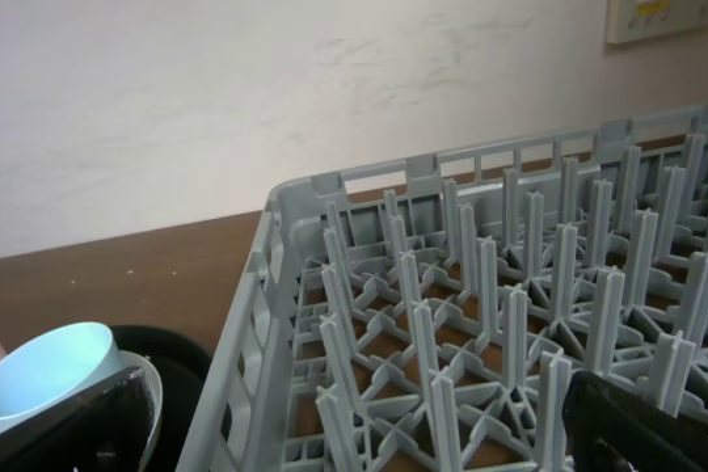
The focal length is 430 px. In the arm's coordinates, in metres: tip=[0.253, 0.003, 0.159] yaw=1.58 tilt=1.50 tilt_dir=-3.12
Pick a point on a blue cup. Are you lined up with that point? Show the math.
Blue cup: at (47, 374)
Where the gripper would land if it went straight down: below the image
Gap right in the image ≈ -0.227 m
Gap up in the image ≈ 0.135 m
Image right, in the arm's axes = (cos(yaw), sin(yaw)) = (cos(1.58), sin(1.58)) = (-0.009, 1.000)
Image up, in the arm's axes = (-sin(yaw), cos(yaw)) = (-1.000, -0.009)
Move = gap right · image right + gap up · image up = -0.227 · (-0.009, 1.000) + 0.135 · (-1.000, -0.009) = (-0.133, -0.228) m
Target = tip + move = (0.253, 0.003) + (-0.133, -0.228) = (0.120, -0.225) m
Distance to move = √((-0.133)² + (-0.228)²) = 0.264 m
Lined up (within 0.02 m)? 0.264 ≥ 0.02, so no
